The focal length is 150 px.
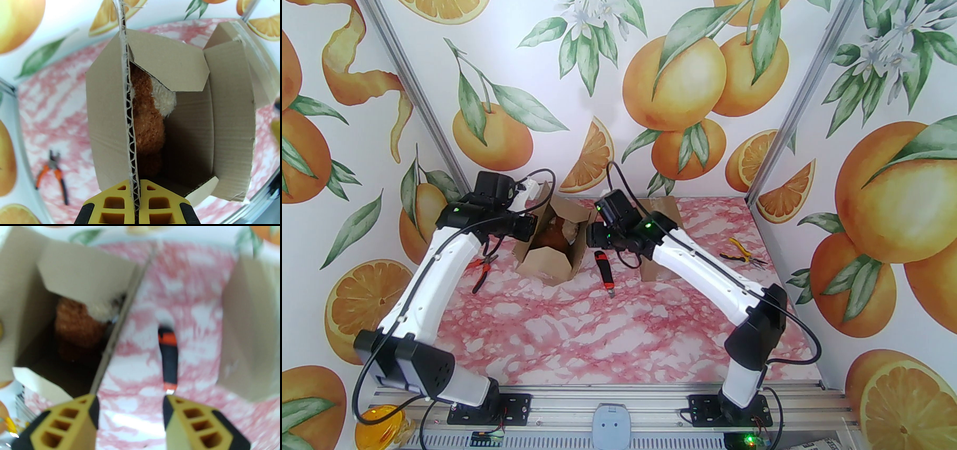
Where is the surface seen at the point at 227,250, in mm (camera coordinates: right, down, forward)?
(306, -257, 322)

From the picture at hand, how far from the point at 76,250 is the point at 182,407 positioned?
185 millimetres

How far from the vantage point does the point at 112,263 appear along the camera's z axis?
0.15 metres

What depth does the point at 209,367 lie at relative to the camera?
0.28 metres

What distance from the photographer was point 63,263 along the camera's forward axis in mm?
149

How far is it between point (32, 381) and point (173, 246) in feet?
1.58

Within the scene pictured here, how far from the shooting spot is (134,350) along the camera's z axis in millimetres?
345

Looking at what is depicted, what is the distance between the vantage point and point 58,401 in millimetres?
174

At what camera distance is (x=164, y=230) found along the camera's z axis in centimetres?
36.8

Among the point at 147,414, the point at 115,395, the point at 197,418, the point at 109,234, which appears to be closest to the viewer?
the point at 197,418

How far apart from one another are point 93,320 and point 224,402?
1.099 ft

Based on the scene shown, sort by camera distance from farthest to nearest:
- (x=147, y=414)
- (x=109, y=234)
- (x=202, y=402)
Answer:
1. (x=109, y=234)
2. (x=147, y=414)
3. (x=202, y=402)

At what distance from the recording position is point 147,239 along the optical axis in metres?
0.41

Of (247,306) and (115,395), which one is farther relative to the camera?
(115,395)

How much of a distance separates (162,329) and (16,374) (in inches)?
11.63

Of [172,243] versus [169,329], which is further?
[172,243]

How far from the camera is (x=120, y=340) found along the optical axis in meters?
0.36

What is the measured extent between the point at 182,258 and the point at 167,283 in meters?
0.10

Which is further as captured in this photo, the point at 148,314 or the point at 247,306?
the point at 148,314

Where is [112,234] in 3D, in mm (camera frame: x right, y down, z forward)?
(-67, -351, 439)

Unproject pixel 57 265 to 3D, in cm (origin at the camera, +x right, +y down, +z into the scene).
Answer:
(-9.2, -8.2, 14.9)

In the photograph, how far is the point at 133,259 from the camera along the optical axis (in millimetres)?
406

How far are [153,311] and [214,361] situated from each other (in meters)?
0.19
